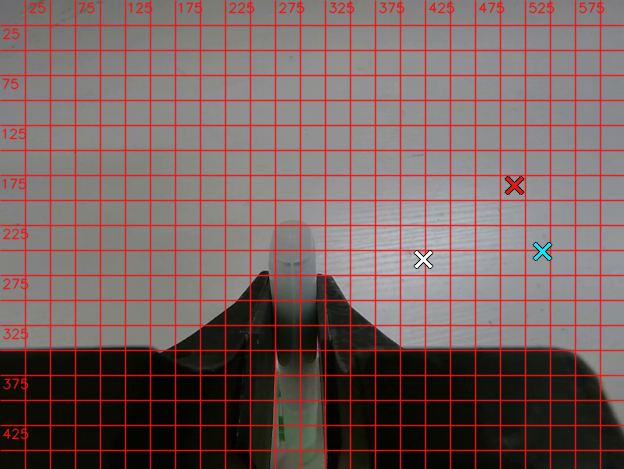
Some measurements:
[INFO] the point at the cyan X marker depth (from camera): 0.302 m.
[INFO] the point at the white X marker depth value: 0.294 m.
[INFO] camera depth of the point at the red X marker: 0.319 m.
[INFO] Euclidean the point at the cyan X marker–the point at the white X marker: 0.099 m.
